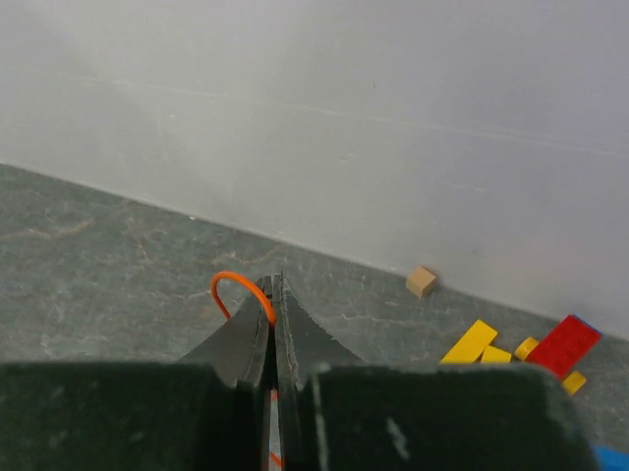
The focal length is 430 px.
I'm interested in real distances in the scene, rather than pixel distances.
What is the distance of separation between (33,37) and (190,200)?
0.291 meters

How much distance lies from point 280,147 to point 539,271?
0.306 meters

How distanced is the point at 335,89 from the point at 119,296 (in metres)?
0.422

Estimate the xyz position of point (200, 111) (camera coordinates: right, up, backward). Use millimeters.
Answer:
(-132, 144, -483)

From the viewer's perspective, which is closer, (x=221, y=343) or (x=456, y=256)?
(x=221, y=343)

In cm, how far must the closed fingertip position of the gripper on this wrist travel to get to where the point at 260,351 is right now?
6.5

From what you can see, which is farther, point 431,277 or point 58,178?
point 58,178

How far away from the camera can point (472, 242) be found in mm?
473

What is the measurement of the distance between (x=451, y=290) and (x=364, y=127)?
0.250 metres

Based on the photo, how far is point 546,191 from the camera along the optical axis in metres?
0.387

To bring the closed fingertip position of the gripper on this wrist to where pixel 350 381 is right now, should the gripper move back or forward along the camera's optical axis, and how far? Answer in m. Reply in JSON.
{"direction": "back", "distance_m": 0.115}

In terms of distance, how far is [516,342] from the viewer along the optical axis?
1.627ft

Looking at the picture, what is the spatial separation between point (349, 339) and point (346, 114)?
0.264 meters

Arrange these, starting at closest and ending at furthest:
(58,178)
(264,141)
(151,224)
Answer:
(264,141) < (151,224) < (58,178)

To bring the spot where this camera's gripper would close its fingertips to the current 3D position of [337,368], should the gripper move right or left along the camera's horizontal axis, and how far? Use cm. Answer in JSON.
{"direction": "right", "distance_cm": 1.7}

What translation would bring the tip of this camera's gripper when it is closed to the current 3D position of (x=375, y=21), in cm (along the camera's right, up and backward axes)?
(6.1, 18.2, -18.0)

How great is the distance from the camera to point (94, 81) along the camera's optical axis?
0.518m

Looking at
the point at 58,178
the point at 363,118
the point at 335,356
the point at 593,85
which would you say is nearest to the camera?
the point at 335,356

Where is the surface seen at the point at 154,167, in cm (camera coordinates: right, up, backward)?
(-24.0, 10.3, -61.8)

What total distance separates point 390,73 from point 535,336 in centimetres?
34.0

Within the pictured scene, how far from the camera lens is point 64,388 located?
3.1 centimetres

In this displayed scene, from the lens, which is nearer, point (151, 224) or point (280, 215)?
point (280, 215)

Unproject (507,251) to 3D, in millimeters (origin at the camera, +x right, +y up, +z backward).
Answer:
(201, -17, -463)

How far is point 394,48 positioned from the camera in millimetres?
340

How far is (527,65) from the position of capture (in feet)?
1.027

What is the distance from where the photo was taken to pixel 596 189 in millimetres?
367

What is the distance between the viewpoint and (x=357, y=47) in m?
0.352
